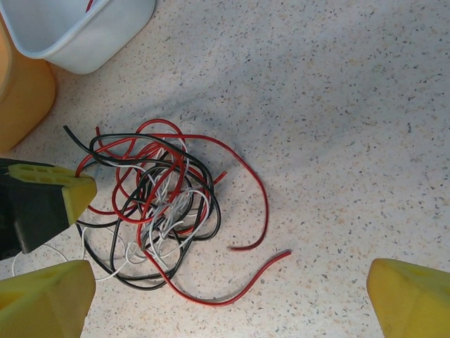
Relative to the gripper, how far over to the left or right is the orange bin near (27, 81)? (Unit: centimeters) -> 22.5 cm to the left
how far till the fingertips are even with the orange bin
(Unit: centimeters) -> 24.9 cm
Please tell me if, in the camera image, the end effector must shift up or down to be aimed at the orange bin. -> up
